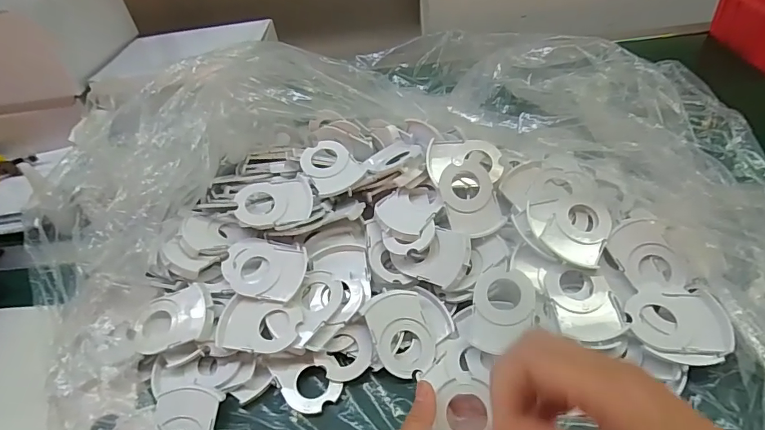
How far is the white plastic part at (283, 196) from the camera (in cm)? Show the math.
Edges: (234, 212), (313, 202)
True size: about 8.4 cm
Size in the image = sqrt((313 - 234)^2 + (212 - 202)^2) = 80 px
Focal length: about 450 px
Depth = focal length * true size / size in the image = 450 * 8.4 / 80 = 47.2 cm
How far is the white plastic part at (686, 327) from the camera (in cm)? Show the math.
Edges: (625, 311), (728, 317)
True size: about 9.0 cm
Size in the image = sqrt((728 - 625)^2 + (317 - 311)^2) = 103 px
Depth = focal length * true size / size in the image = 450 * 9.0 / 103 = 39.3 cm
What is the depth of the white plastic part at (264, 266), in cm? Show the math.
Edges: (221, 269), (307, 269)
True size: about 8.6 cm
Size in the image = 307 - 221 = 86 px
Depth = focal length * true size / size in the image = 450 * 8.6 / 86 = 45.0 cm
